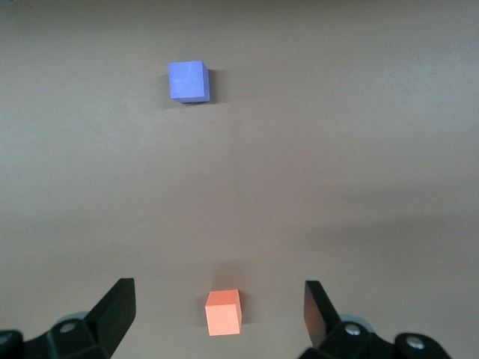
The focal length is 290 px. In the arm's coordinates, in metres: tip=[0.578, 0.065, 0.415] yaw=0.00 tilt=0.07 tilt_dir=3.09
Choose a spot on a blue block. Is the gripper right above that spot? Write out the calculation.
Blue block: pixel (188, 76)
Where the gripper would land: (248, 187)
Gap right in the image ≈ -0.097 m
Gap up in the image ≈ 0.201 m
Image right, in the arm's axes = (cos(yaw), sin(yaw)) = (cos(0.00), sin(0.00)) = (1.000, 0.000)
Image up, in the arm's axes = (-sin(yaw), cos(yaw)) = (0.000, 1.000)
Move = gap right × image right + gap up × image up = -0.097 × (1.000, 0.000) + 0.201 × (0.000, 1.000) = (-0.097, 0.201) m
Target = tip + move = (0.578, 0.065) + (-0.097, 0.201) = (0.481, 0.266) m
Distance to move = √((-0.097)² + 0.201²) = 0.223 m
Lined up (within 0.02 m)? 0.223 ≥ 0.02, so no
